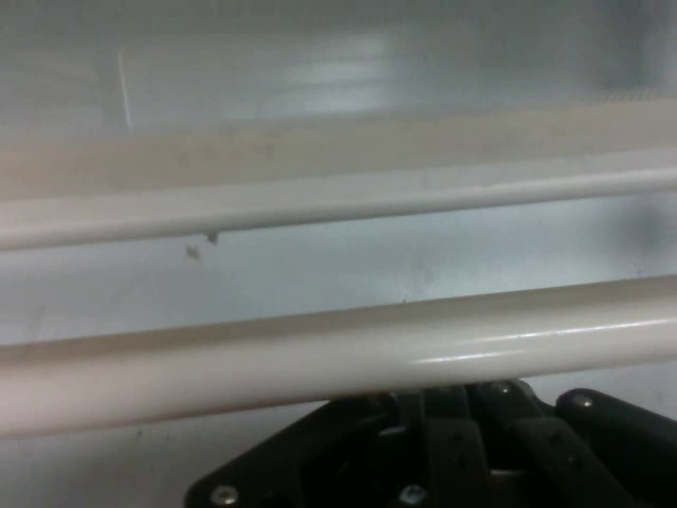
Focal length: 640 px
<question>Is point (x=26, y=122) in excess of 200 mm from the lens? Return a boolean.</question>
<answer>true</answer>
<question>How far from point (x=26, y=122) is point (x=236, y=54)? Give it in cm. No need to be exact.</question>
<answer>The distance is about 10 cm.</answer>
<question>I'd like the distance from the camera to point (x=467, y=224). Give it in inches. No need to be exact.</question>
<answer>Estimated at 12 in.</answer>
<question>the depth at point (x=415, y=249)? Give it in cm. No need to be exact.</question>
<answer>Approximately 29 cm.</answer>
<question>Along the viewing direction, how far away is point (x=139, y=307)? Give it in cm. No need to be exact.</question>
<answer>27 cm from the camera.</answer>
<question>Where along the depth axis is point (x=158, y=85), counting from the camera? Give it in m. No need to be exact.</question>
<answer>About 0.31 m.</answer>
